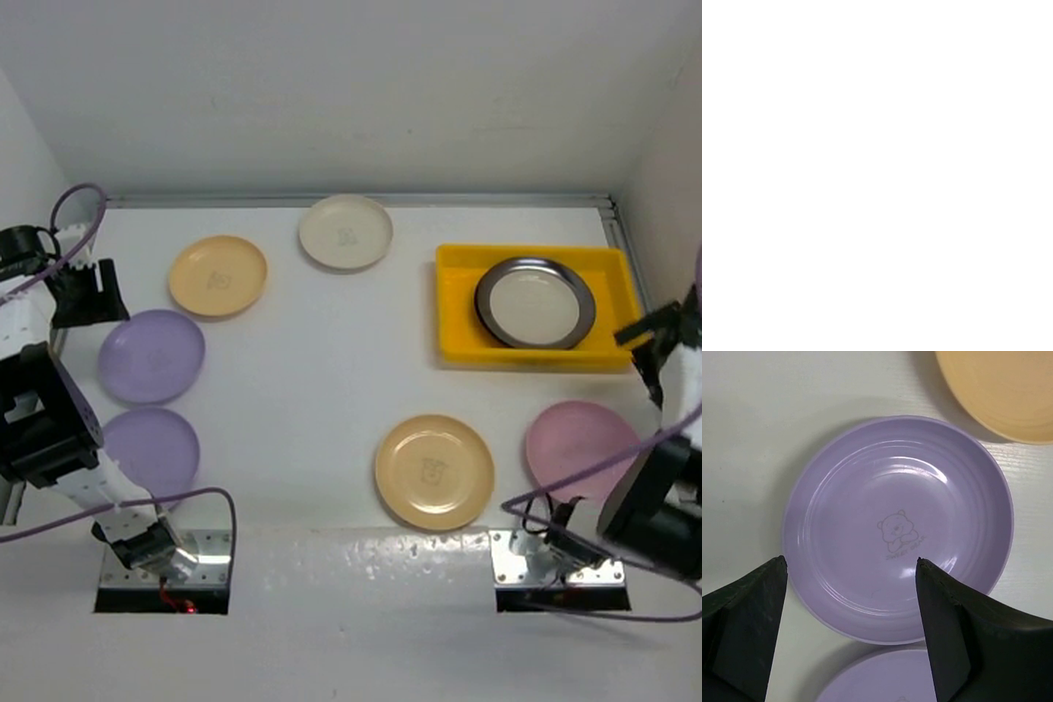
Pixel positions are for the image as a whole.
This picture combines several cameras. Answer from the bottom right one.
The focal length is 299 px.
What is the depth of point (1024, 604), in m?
0.312
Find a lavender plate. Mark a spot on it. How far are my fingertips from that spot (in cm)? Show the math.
Where the fingertips would meet: at (852, 565), depth ≈ 14.9 cm
Lavender plate: at (897, 529), depth ≈ 26.7 cm
Ahead = object depth − fingertip depth = 26.7 − 14.9 = 11.8 cm
Right of the fingertips ≈ 3.5 cm
Down from the fingertips ≈ -1.8 cm
Straight-line distance = √(ahead² + right² + down²) = √(11.8² + 3.5² + (-1.8)²) = 12.4 cm
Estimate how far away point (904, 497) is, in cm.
26.0
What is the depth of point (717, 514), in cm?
24.5
